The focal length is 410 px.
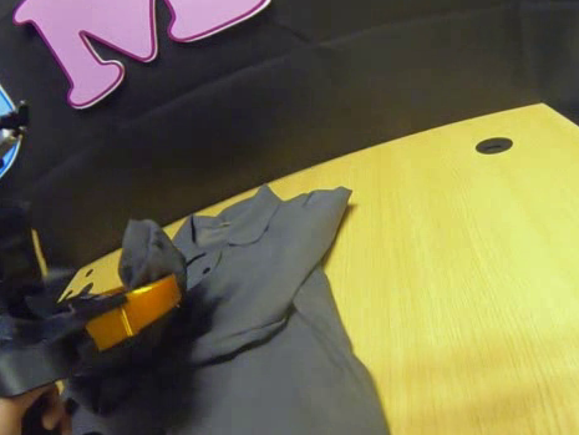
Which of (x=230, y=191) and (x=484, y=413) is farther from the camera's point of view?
(x=230, y=191)

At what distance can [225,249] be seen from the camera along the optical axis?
0.585 metres

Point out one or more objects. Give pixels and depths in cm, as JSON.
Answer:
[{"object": "garment", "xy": [273, 379], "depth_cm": 32.0}]

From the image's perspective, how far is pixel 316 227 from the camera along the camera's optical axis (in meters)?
0.465

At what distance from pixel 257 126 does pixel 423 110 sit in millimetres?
272

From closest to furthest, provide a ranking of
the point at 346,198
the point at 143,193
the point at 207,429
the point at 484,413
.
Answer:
the point at 484,413 < the point at 207,429 < the point at 346,198 < the point at 143,193

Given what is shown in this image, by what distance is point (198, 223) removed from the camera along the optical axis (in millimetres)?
699

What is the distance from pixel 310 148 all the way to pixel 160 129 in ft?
0.857

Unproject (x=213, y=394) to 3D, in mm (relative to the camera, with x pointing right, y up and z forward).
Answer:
(-81, -183, 342)

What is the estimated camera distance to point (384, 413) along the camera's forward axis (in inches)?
9.42

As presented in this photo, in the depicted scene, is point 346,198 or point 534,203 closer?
point 534,203

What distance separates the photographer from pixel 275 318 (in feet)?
1.235

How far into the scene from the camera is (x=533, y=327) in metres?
0.242

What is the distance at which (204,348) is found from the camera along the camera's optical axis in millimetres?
396

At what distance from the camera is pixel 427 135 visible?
0.629m

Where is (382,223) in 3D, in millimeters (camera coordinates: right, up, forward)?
(109, -7, 462)

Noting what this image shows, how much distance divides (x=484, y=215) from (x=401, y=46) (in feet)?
1.066

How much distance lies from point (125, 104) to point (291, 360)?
520mm
